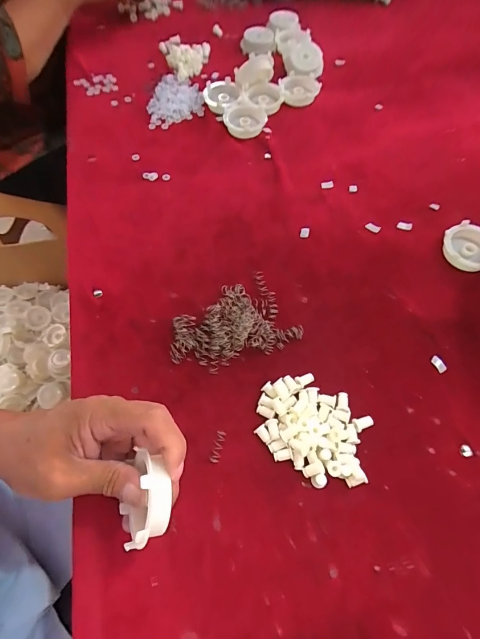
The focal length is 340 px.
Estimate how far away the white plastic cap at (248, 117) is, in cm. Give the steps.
Endpoints: (222, 119), (267, 119)
Real size ≈ 6.2 cm
Size in the image = 267 - 222 = 45 px
Distance from the camera = focal length · real size / size in the image = 340 · 6.2 / 45 = 46.8 cm
